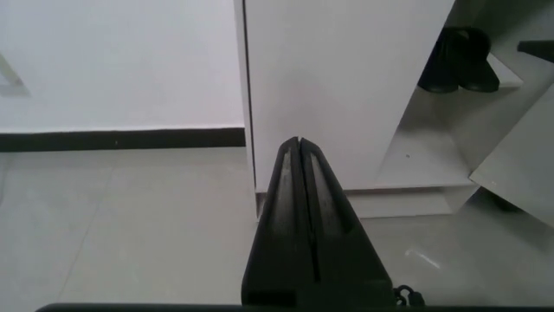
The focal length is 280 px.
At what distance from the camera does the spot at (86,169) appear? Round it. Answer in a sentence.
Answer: Looking through the camera, the spot at (86,169) is about 26 inches away.
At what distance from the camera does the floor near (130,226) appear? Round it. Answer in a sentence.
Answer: Looking through the camera, the floor near (130,226) is about 23 inches away.
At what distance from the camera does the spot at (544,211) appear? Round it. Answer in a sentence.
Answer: Looking through the camera, the spot at (544,211) is about 18 inches away.
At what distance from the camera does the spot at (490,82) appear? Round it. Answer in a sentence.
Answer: Looking through the camera, the spot at (490,82) is about 16 inches away.
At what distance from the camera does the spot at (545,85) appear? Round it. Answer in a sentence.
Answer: Looking through the camera, the spot at (545,85) is about 16 inches away.
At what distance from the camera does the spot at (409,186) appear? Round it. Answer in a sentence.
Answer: Looking through the camera, the spot at (409,186) is about 21 inches away.
